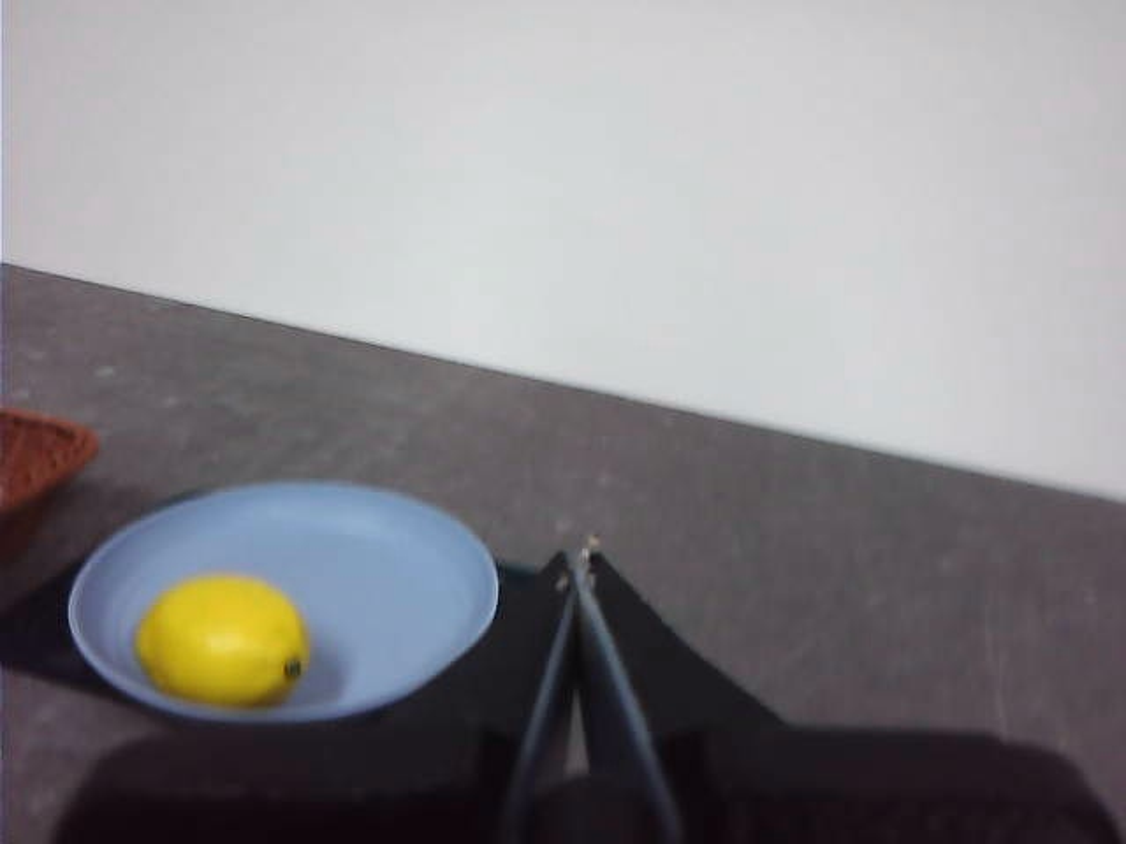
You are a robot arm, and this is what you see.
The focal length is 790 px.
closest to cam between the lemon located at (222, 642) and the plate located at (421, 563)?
the lemon
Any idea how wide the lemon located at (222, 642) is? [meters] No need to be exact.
approximately 0.07 m
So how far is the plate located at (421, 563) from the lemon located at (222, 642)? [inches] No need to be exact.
approximately 6 in
